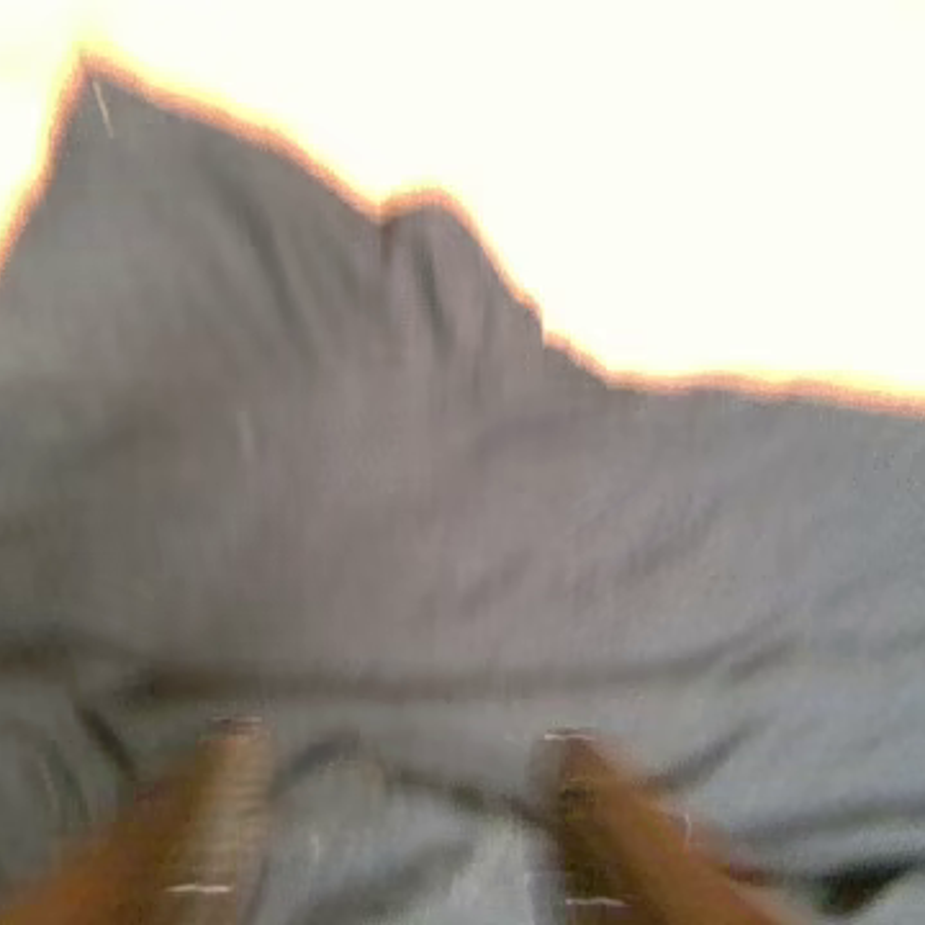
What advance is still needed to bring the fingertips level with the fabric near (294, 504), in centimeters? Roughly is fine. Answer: 15cm in the pointing direction.
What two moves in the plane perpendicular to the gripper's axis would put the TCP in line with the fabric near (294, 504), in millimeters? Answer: Move the gripper 33mm left and 48mm down.
